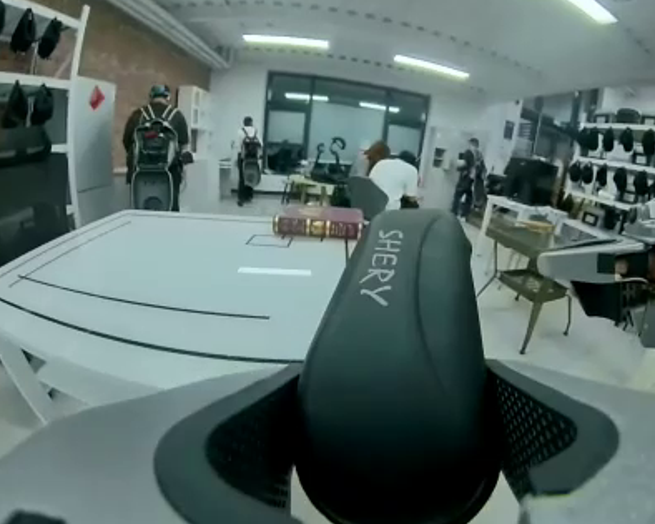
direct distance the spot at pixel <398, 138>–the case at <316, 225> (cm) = 492
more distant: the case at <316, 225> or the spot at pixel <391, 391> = case at <316, 225>
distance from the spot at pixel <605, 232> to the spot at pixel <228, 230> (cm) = 318
